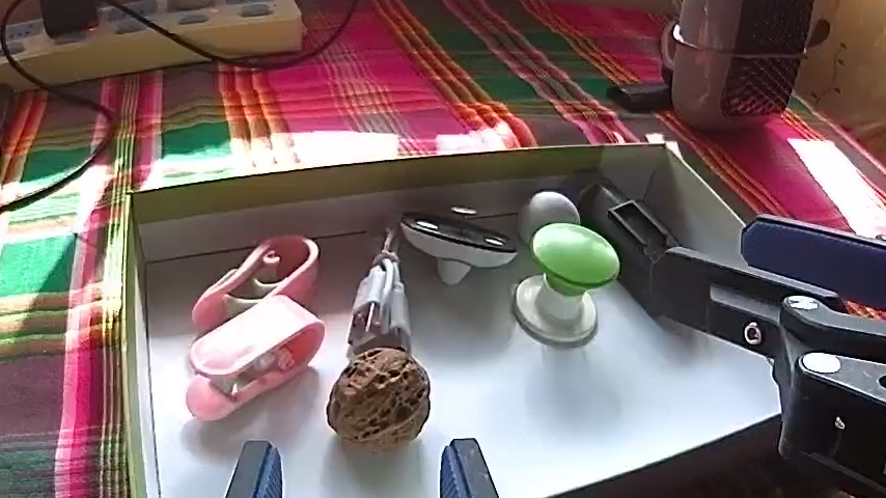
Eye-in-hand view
Along the camera's viewing axis, the walnut located at column 378, row 398 is 17.6 centimetres out.
The segment joining the walnut located at column 378, row 398 and the white ball located at column 545, row 206 has a length of 11.9 centimetres.
The walnut located at column 378, row 398 has a width of 2.9 centimetres.
The camera sees the white ball located at column 545, row 206 at a depth of 24.8 centimetres.
